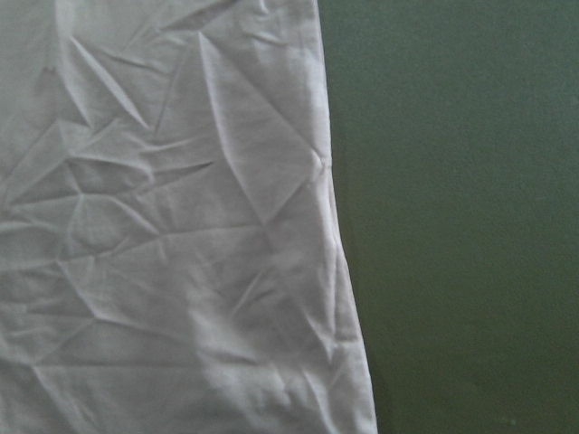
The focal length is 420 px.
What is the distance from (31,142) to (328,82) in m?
0.128

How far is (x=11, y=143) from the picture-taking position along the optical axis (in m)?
0.177

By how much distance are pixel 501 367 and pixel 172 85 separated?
17.2cm

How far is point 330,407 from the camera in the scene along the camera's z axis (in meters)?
0.159

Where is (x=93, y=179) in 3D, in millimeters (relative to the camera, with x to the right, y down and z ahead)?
(-82, -15, 173)

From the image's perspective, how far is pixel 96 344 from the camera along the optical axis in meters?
0.167

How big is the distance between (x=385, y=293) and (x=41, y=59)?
0.175 m

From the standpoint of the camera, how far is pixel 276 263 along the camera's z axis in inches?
6.50

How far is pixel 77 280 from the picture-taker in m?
0.170

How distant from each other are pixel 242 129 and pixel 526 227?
118mm

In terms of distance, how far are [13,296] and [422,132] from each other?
0.179 meters

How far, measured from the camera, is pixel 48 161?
0.175m

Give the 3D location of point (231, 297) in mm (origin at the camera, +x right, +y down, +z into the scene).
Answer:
(-23, 32, 165)

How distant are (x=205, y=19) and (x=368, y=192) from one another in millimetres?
100

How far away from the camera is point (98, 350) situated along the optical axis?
0.167m

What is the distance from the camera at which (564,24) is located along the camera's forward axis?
168 millimetres

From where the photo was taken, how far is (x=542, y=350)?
157 mm

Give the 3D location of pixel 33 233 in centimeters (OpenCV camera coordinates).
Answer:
(-10.6, 0.7, 17.3)
